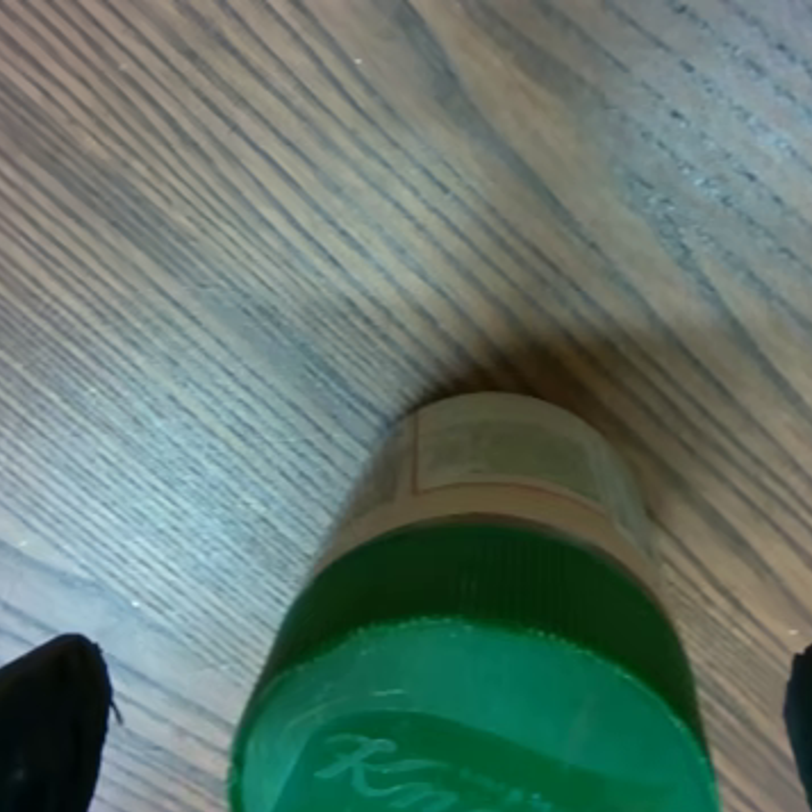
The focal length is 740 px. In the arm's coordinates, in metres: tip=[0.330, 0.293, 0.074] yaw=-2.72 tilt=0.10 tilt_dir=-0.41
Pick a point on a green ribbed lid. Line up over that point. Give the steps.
Green ribbed lid: pixel (476, 694)
Going straight down, the gripper lands at: (451, 677)
Offset right in the picture ≈ 0.003 m
Offset up in the picture ≈ 0.005 m (measured in the arm's xy plane; from this camera angle, the point appears below the landing spot)
Picture right, in the arm's axes = (cos(yaw), sin(yaw)) = (cos(-2.72), sin(-2.72)) = (-0.912, -0.409)
Picture up, in the arm's axes = (-sin(yaw), cos(yaw)) = (0.409, -0.912)
Move = offset right × picture right + offset up × picture up = 0.003 × (-0.912, -0.409) + 0.005 × (0.409, -0.912) = (-0.001, -0.006) m
Goal = tip + move = (0.330, 0.293) + (-0.001, -0.006) = (0.329, 0.287) m
Distance to move = √((-0.001)² + (-0.006)²) = 0.006 m
Lined up before the move (within 0.02 m)? 0.006 < 0.02, so yes
